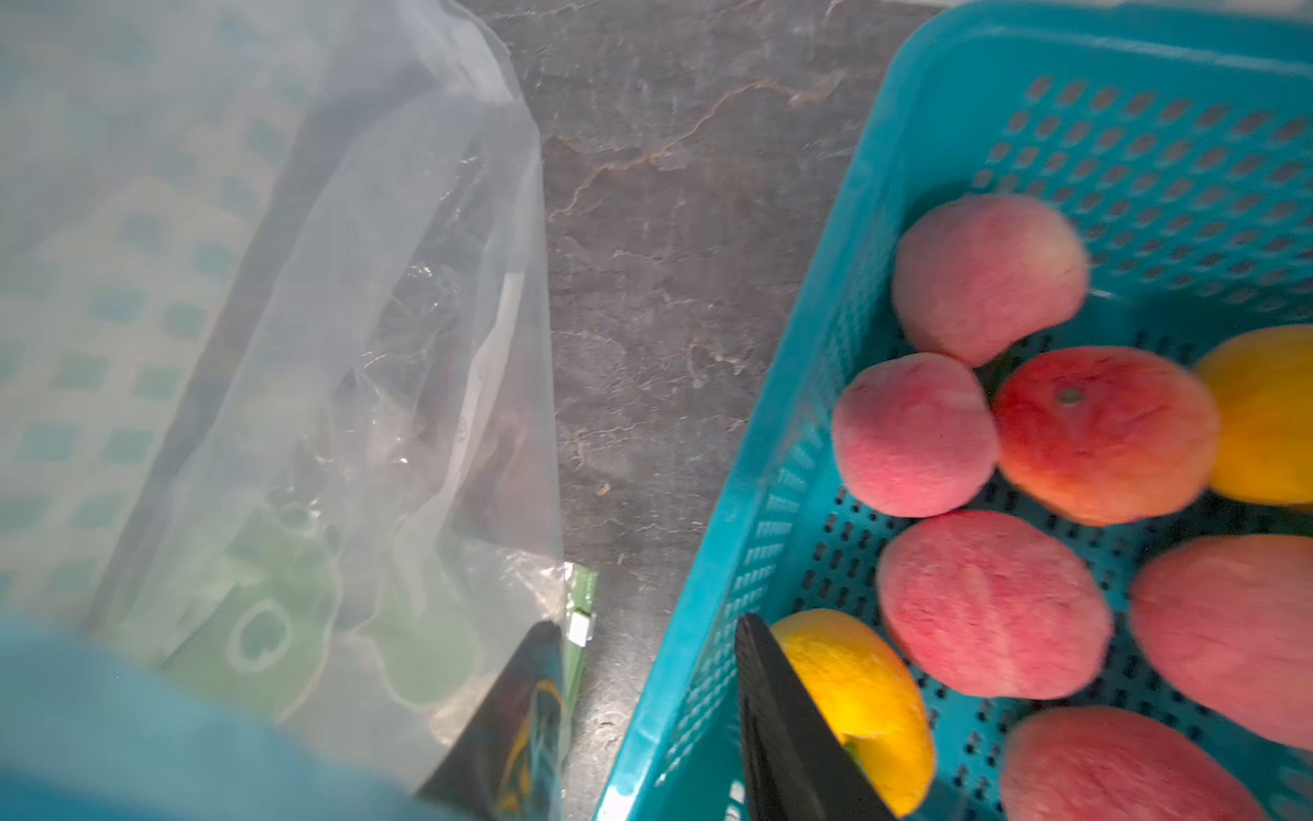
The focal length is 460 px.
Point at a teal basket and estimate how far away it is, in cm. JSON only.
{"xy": [1132, 112], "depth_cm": 16.8}
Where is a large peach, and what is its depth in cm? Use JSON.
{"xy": [991, 263], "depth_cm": 18.9}
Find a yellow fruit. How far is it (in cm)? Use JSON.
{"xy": [855, 676], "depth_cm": 18.3}
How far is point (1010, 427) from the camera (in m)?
0.195
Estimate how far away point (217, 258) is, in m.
0.450
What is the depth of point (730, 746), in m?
0.238
